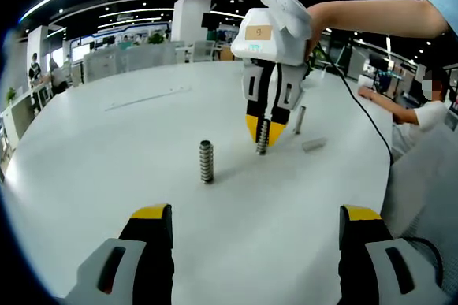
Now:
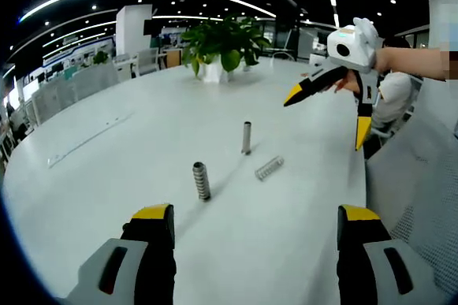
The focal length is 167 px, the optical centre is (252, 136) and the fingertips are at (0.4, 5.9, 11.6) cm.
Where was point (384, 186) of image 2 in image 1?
[401, 184]
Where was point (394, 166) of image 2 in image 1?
[411, 169]
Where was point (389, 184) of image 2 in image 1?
[406, 183]
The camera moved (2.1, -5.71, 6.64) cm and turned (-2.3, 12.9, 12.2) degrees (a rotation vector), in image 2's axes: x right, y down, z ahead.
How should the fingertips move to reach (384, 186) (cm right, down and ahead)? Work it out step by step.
In image 1: (401, 184)
Lens distortion: too large to triangulate
Estimated depth ≈ 19.8 cm
Right of the camera ≈ 21.3 cm
Down from the camera ≈ 8.1 cm
From the fingertips = (right, down, depth) - fingertips = (21.3, 8.1, 19.8) - (0.4, 5.9, 11.6) = (20.9, 2.2, 8.2) cm
Between the fingers? no
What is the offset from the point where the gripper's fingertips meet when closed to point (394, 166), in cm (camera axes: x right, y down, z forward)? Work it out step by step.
In image 1: (411, 169)
Lens distortion: too large to triangulate
Estimated depth ≈ 19.5 cm
Right of the camera ≈ 23.2 cm
Down from the camera ≈ 5.0 cm
From the fingertips = (right, down, depth) - fingertips = (23.2, 5.0, 19.5) - (0.4, 5.9, 11.6) = (22.8, -0.9, 7.9) cm
Between the fingers? no
